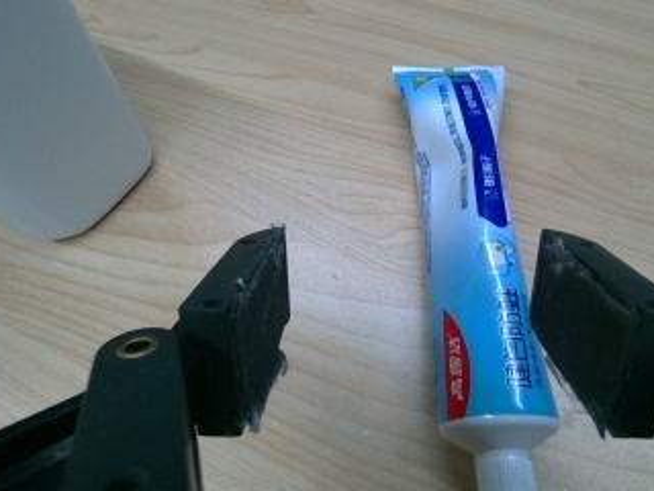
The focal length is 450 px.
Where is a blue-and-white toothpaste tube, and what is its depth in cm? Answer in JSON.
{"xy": [497, 408], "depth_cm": 12.8}
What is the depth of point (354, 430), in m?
0.160
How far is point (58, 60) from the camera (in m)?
0.154
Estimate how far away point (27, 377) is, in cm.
17.2
